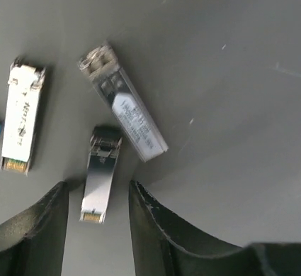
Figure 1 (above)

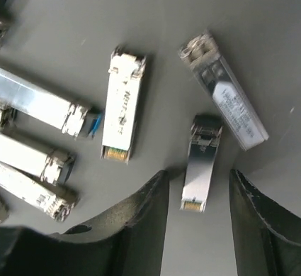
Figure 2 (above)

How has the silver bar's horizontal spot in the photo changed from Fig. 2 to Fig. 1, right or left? Left.
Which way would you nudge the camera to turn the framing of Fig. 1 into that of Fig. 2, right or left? Left.
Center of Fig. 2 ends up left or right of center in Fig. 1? Left.
